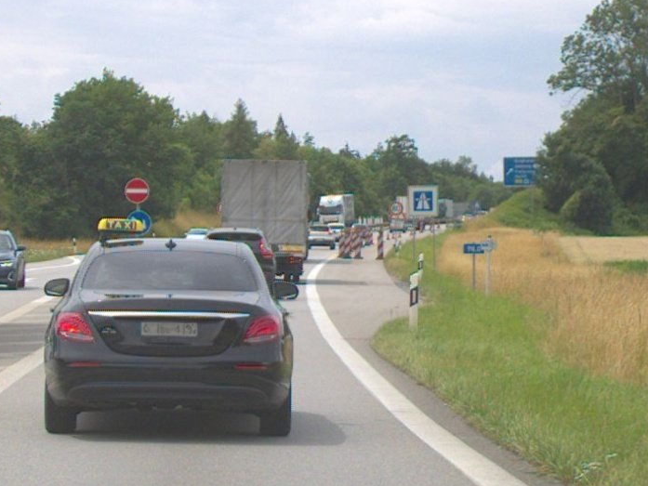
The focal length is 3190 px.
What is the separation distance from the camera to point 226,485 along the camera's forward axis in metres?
18.2

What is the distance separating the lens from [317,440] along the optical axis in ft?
73.5

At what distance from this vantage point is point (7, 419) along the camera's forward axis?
960 inches

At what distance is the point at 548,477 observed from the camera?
63.7 feet

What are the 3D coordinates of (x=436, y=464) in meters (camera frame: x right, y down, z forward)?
(0.71, 1.39, 20.25)

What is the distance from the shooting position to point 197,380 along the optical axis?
71.6 feet

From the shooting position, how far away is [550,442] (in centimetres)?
2178

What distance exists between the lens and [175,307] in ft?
72.5

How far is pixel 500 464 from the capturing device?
20.2m

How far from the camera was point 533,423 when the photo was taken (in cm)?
2299
